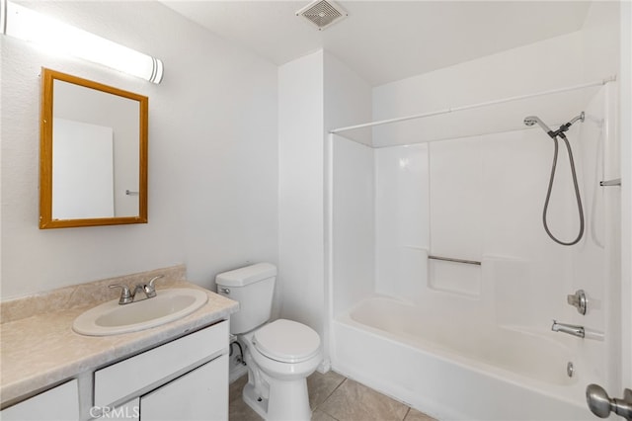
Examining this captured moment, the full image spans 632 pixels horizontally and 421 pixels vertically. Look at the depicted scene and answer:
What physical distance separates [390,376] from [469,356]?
704mm

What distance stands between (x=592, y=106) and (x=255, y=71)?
82.9 inches

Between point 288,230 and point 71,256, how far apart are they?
132 centimetres

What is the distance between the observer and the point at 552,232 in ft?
5.99

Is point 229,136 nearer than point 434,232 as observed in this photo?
Yes

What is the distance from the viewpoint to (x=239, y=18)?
1.65 meters

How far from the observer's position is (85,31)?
123 centimetres

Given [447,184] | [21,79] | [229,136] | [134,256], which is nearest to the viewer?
[21,79]

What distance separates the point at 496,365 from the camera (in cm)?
185

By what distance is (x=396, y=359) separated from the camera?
1.68 m

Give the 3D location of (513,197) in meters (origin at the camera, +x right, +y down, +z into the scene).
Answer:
(1.47, -0.10, 1.96)

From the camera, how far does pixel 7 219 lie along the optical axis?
1.06 meters

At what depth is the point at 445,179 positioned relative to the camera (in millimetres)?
2221

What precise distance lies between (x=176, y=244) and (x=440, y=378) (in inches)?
68.4

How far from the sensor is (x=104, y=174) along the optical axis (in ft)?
4.24

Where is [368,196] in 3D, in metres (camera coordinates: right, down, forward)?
(0.50, -0.14, 2.48)

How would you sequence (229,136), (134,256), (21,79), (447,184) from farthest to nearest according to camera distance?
(447,184), (229,136), (134,256), (21,79)

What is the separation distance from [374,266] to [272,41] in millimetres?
2074

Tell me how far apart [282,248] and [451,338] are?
1.53m

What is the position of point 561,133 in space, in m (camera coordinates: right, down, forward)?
(1.49, -0.47, 1.60)

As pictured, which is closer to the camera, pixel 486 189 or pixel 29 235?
pixel 29 235

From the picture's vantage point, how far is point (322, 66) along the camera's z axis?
197cm

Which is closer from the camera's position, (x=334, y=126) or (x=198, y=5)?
(x=198, y=5)
